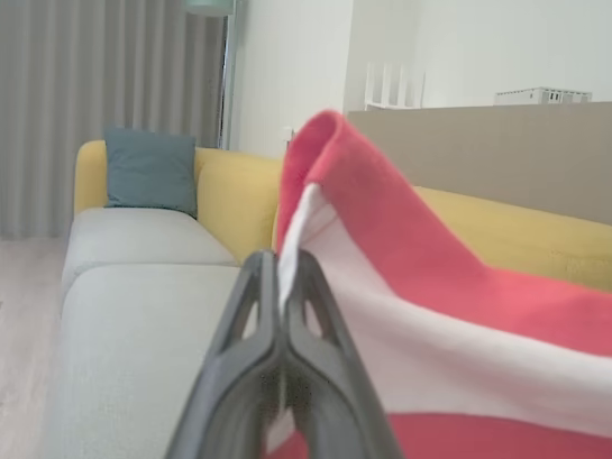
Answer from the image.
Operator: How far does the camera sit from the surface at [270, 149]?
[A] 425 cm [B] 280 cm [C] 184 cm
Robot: [B] 280 cm
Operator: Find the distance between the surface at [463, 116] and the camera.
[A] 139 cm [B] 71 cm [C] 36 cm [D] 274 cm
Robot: [A] 139 cm
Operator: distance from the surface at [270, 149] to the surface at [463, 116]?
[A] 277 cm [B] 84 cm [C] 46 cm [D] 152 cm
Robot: [D] 152 cm
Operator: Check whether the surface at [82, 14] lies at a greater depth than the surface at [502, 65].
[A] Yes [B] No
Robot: [A] Yes
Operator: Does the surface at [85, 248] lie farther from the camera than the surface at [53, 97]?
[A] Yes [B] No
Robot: [B] No
